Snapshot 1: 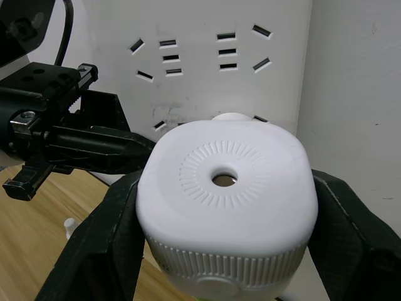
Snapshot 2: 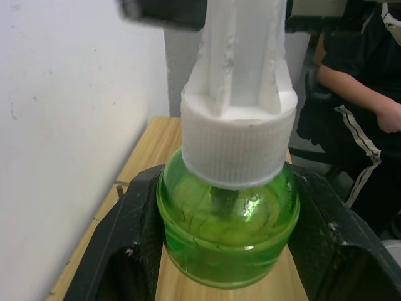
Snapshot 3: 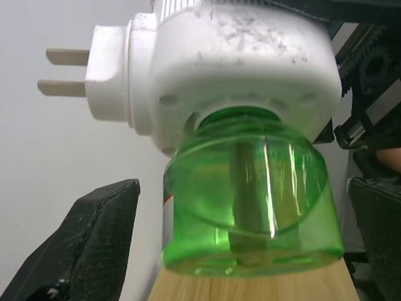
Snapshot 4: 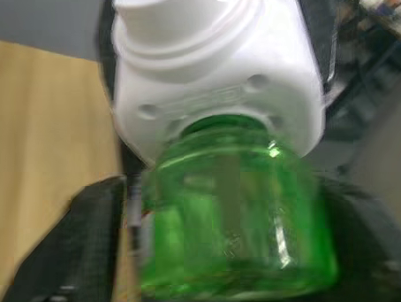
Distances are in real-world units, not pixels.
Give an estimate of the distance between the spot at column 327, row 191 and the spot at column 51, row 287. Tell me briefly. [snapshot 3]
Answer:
They're about 7 centimetres apart.
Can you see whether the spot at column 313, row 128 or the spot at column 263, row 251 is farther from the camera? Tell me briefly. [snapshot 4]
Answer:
It's the spot at column 313, row 128.
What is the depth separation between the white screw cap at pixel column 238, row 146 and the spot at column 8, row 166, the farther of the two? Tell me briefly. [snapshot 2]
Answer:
Around 17 centimetres, I think.
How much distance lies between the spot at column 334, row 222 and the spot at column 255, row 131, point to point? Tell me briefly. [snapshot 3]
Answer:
3 centimetres or so.
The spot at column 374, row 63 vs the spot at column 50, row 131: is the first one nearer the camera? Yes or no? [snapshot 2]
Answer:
No
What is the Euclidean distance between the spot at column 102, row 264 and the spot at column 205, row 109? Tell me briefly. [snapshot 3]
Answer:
My estimate is 5 centimetres.
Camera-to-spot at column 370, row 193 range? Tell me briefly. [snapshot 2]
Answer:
84 centimetres from the camera.
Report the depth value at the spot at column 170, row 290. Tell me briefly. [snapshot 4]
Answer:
Roughly 7 centimetres.
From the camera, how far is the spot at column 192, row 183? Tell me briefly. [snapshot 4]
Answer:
Looks like 7 centimetres.
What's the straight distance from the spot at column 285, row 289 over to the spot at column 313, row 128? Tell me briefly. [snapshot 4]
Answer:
About 4 centimetres apart.
